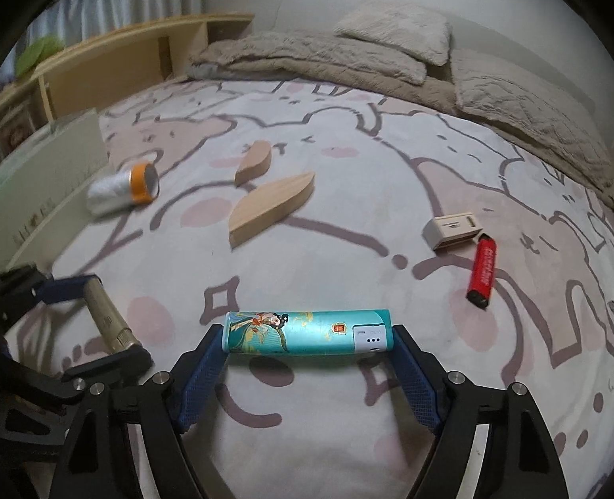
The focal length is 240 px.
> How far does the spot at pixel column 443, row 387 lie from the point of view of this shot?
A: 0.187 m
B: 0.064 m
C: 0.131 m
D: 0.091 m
B: 0.064 m
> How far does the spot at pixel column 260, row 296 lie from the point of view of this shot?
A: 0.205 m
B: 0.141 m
B: 0.141 m
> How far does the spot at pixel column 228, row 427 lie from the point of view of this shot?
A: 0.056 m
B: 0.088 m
B: 0.088 m
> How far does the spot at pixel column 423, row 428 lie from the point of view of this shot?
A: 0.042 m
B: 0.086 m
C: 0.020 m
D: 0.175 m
B: 0.086 m
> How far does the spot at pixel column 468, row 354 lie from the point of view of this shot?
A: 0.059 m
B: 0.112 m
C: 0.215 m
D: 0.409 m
B: 0.112 m
